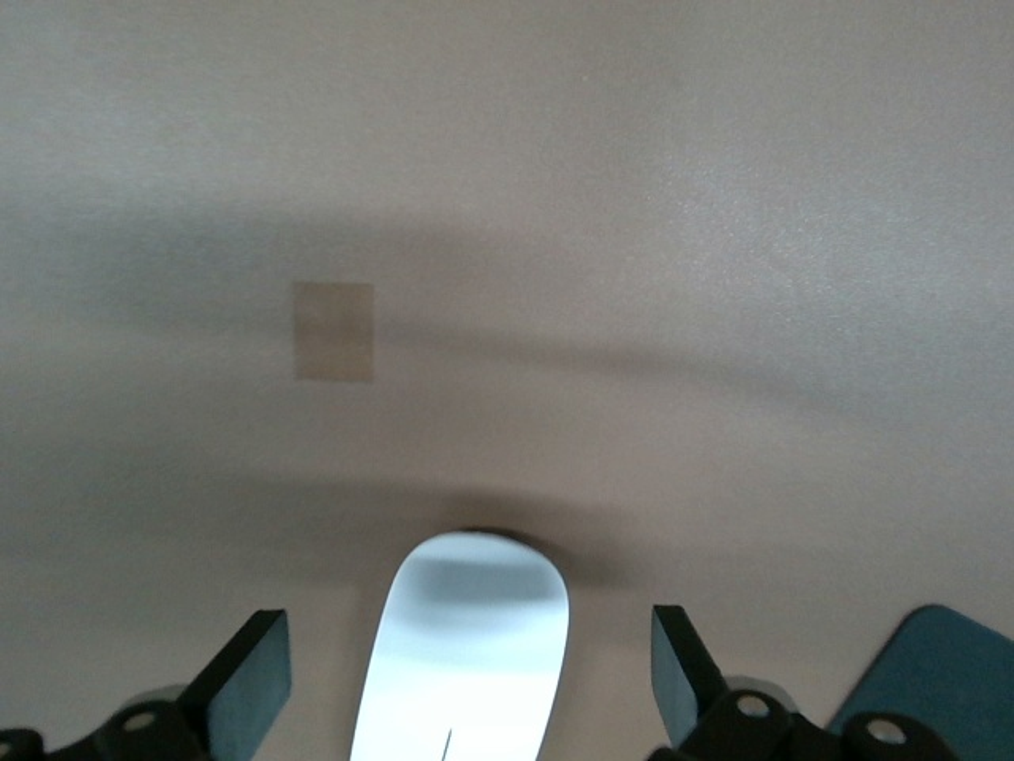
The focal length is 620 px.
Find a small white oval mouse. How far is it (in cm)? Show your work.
Pixel: (466, 661)
Edges: (377, 636), (558, 678)
Apparent size = sqrt((558 - 377)^2 + (678 - 636)^2) = 186 px
Actual size ≈ 5.9 cm
Depth = focal length * actual size / apparent size = 620 * 5.9 / 186 = 19.7 cm
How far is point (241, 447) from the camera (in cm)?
19.3
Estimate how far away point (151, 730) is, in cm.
10.1
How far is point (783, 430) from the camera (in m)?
0.19
